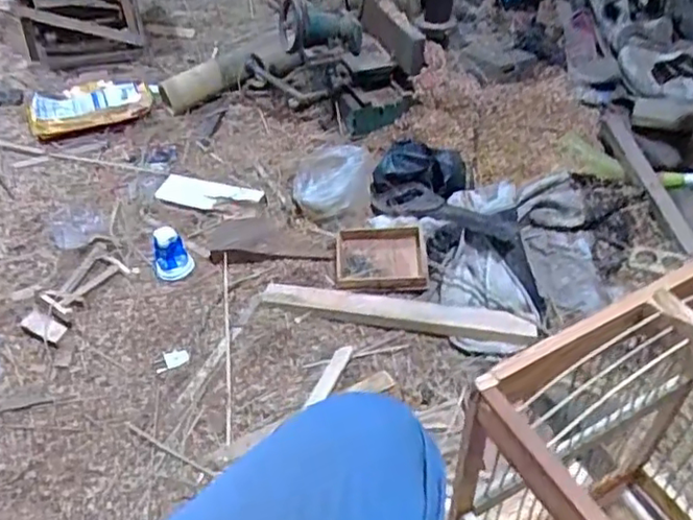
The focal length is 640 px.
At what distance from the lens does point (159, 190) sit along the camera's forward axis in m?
1.351

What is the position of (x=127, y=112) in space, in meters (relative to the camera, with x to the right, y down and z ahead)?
(-0.534, -0.361, 1.551)

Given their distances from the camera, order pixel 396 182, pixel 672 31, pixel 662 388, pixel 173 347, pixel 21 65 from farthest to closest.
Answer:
pixel 672 31 > pixel 21 65 > pixel 396 182 > pixel 173 347 > pixel 662 388

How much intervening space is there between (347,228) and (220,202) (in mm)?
274

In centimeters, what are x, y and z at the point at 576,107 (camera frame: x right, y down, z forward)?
(53.8, -35.8, 152.8)

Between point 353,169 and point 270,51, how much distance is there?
0.538 metres

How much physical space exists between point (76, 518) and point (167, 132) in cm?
95.0

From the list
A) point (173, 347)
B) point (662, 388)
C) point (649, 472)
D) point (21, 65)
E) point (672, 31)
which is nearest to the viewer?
point (662, 388)

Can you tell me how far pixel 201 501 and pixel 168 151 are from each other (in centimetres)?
112.4

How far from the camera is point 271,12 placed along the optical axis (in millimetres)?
2024

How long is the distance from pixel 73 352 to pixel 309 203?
0.509m

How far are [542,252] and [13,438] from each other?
93.0 cm

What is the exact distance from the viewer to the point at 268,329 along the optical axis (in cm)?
109.6

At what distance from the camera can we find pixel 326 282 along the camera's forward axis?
1.154 meters

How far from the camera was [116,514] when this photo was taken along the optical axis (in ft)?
2.861

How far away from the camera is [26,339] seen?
103.6 centimetres

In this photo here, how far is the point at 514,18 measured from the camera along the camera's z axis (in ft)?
6.546

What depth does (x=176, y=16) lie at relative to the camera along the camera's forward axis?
1.988 meters

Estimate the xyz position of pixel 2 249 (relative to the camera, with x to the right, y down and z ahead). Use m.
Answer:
(-0.660, -0.021, 1.209)

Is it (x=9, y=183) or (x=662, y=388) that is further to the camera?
(x=9, y=183)

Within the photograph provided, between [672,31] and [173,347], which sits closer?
[173,347]

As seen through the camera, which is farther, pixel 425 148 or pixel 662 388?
pixel 425 148

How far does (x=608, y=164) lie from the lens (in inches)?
55.35
